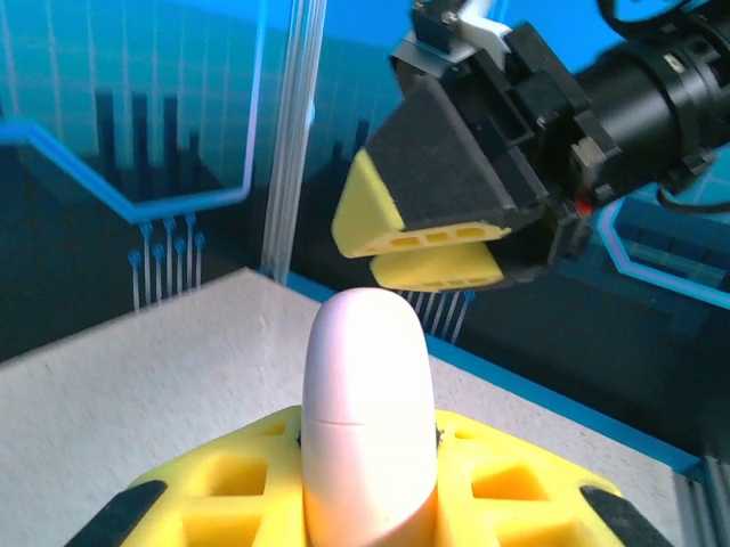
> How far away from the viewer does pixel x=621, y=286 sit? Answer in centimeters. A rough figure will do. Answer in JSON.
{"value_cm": 58}
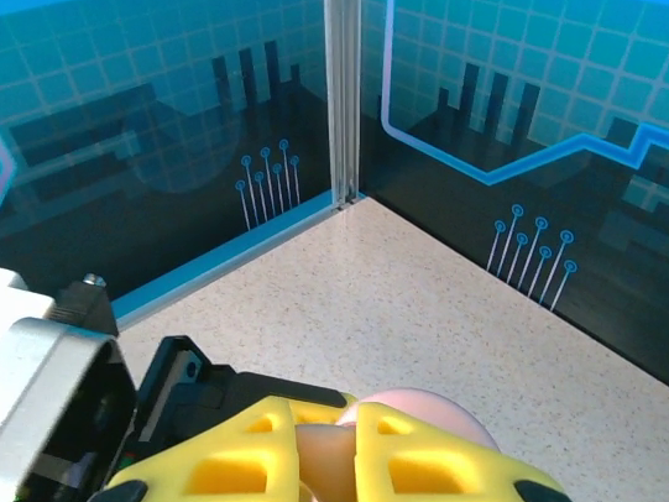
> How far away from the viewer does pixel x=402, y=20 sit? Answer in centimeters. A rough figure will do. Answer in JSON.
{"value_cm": 68}
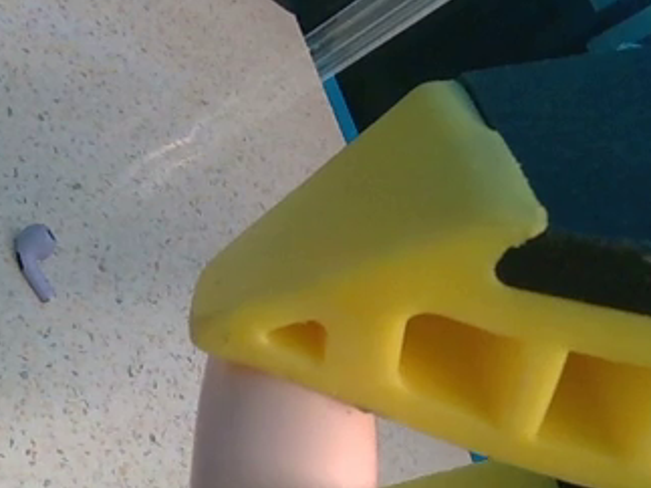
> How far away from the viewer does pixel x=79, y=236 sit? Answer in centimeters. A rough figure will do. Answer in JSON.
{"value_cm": 36}
